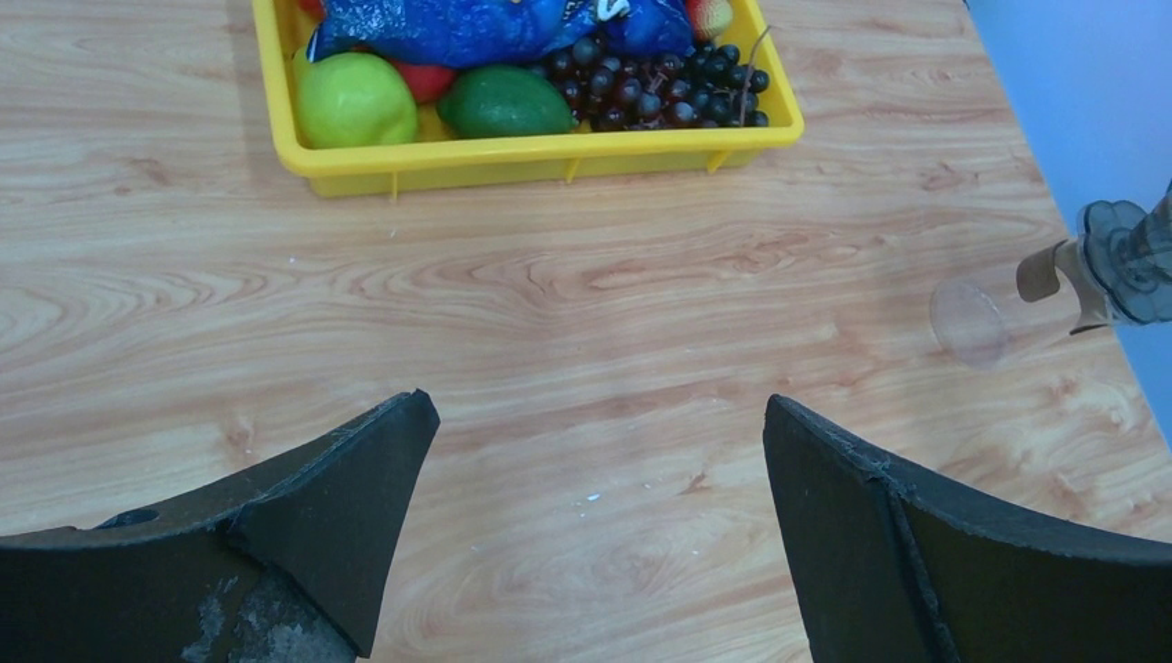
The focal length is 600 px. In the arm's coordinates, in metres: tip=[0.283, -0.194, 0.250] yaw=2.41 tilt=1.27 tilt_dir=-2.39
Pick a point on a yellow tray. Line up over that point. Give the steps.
Yellow tray: pixel (441, 162)
Going straight down, the gripper lands at: (477, 501)
Error right in the picture ≈ -0.046 m
Error up in the picture ≈ 0.190 m
Picture right, in the arm's axes = (cos(yaw), sin(yaw)) = (cos(2.41), sin(2.41)) = (-0.744, 0.668)
Picture up, in the arm's axes = (-sin(yaw), cos(yaw)) = (-0.668, -0.744)
Move = error right × picture right + error up × picture up = -0.046 × (-0.744, 0.668) + 0.190 × (-0.668, -0.744) = (-0.093, -0.172) m
New position = tip + move = (0.283, -0.194) + (-0.093, -0.172) = (0.190, -0.366) m
Length of the move = √((-0.093)² + (-0.172)²) = 0.196 m
Lined up to begin with (within 0.02 m)? 0.196 ≥ 0.02, so no
